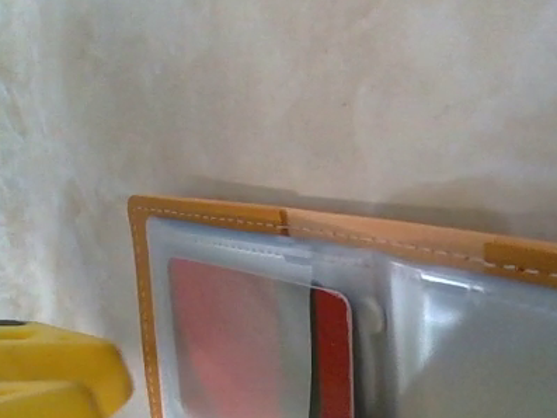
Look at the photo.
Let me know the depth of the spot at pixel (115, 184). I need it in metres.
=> 0.173 m
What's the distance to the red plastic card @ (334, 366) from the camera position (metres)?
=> 0.091 m
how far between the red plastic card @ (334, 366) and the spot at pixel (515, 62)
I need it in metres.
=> 0.055 m
